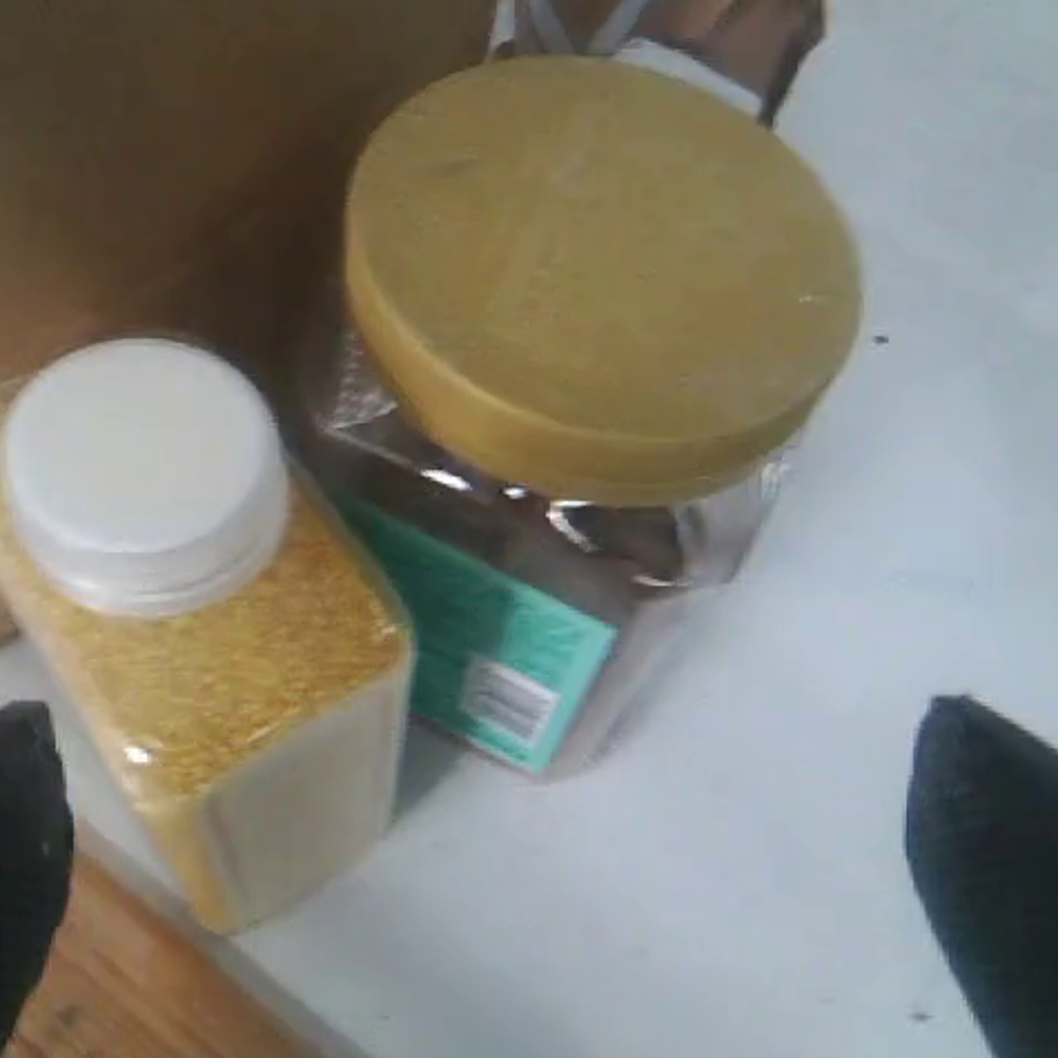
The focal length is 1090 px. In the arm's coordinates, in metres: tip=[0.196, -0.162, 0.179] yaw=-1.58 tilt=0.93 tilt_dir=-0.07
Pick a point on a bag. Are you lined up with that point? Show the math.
Bag: at (190, 210)
Going straight down, the gripper lands at: (419, 1009)
Error right in the image ≈ -0.055 m
Error up in the image ≈ 0.126 m
Image right, in the arm's axes = (cos(yaw), sin(yaw)) = (cos(-1.58), sin(-1.58)) = (-0.009, -1.000)
Image up, in the arm's axes = (-sin(yaw), cos(yaw)) = (1.000, -0.009)
Move = error right × image right + error up × image up = -0.055 × (-0.009, -1.000) + 0.126 × (1.000, -0.009) = (0.126, 0.054) m
New position = tip + move = (0.196, -0.162) + (0.126, 0.054) = (0.322, -0.108) m
Distance to move = √(0.126² + 0.054²) = 0.137 m
Lined up (within 0.02 m)? 0.137 ≥ 0.02, so no
